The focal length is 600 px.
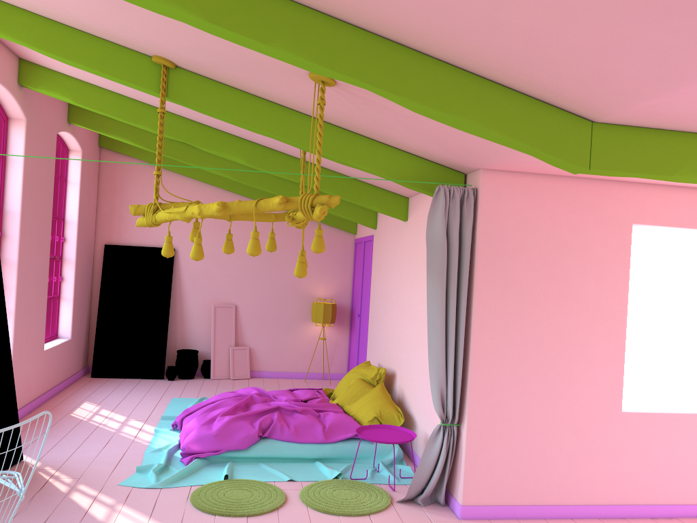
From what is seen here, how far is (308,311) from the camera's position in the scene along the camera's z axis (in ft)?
35.6

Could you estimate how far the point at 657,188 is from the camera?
5.30 m

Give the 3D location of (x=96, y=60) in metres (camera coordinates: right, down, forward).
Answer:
(-2.03, -1.67, 4.86)

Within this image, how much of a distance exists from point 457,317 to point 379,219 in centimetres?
405

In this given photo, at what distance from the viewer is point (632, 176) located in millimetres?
3510

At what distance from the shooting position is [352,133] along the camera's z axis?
520 centimetres

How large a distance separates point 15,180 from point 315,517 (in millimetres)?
5089

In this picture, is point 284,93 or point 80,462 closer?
point 284,93

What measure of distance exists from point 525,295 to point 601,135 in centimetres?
199

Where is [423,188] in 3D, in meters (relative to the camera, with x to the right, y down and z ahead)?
(0.65, -0.70, 5.30)

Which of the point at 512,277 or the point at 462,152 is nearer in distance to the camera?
the point at 462,152

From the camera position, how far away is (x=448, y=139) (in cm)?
456

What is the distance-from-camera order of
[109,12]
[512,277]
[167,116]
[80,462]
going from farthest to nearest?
[167,116] > [80,462] > [512,277] > [109,12]

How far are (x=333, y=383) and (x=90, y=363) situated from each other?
4.16m

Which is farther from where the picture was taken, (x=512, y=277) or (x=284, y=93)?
(x=512, y=277)

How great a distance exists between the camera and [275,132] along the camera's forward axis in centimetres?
509

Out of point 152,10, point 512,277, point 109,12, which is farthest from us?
point 512,277

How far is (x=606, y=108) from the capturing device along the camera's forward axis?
10.4 ft

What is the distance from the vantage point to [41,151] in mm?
7464

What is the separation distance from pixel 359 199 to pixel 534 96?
405 centimetres

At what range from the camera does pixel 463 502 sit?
5.04 meters

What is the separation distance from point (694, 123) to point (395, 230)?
15.8ft

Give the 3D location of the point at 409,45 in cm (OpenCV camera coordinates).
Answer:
(32, -117, 318)
